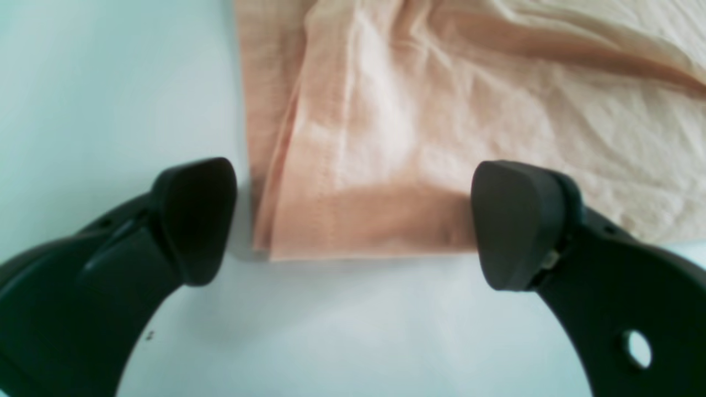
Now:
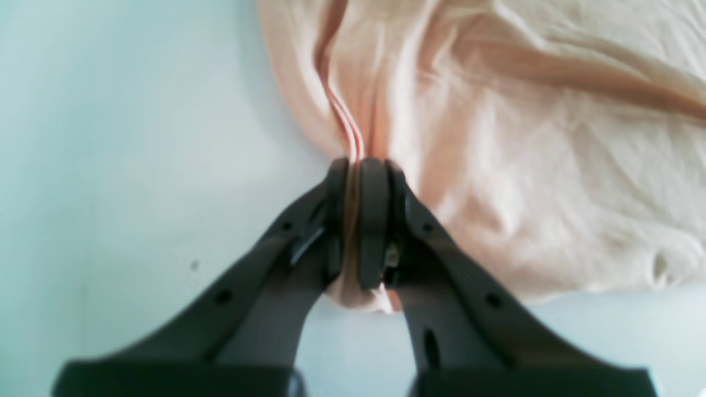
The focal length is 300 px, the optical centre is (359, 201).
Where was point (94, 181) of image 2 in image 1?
hidden
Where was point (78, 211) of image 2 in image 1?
hidden
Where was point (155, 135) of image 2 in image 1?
hidden
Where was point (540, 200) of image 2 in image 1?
hidden
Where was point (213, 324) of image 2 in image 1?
on the gripper
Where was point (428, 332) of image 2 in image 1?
on the gripper
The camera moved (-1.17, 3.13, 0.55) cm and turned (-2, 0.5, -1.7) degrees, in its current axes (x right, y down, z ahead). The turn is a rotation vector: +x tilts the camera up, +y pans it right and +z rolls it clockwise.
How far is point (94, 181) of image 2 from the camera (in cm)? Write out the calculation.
Match in image 1: hidden, so can't triangulate
Depth by eye ≈ 13.1 cm
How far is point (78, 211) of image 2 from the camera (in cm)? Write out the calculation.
Match in image 1: hidden, so can't triangulate
Depth by eye ≈ 12.8 cm
